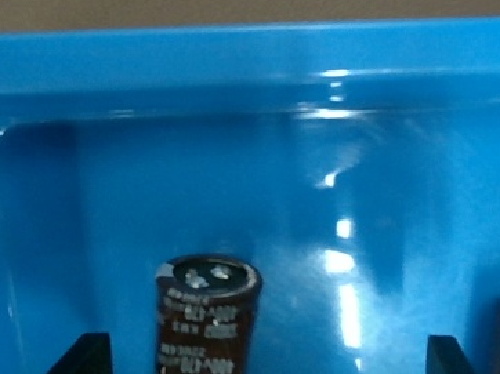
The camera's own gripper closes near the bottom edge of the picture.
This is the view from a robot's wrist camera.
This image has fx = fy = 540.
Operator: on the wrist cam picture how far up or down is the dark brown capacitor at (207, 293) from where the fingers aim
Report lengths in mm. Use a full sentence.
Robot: The tool-frame vertical offset from the gripper line to the dark brown capacitor at (207, 293) comes out to 29 mm up.
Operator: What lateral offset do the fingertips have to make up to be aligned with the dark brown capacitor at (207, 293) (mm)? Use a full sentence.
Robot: The lateral offset of the dark brown capacitor at (207, 293) from the gripper fingertips is 15 mm left.
